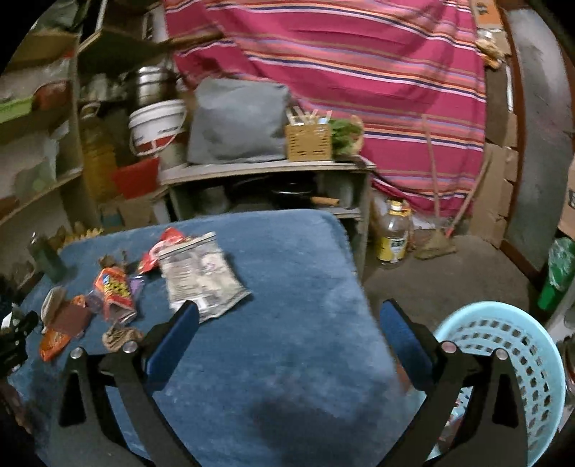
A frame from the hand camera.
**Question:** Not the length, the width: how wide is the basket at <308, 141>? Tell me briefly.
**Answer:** 15.2 centimeters, roughly.

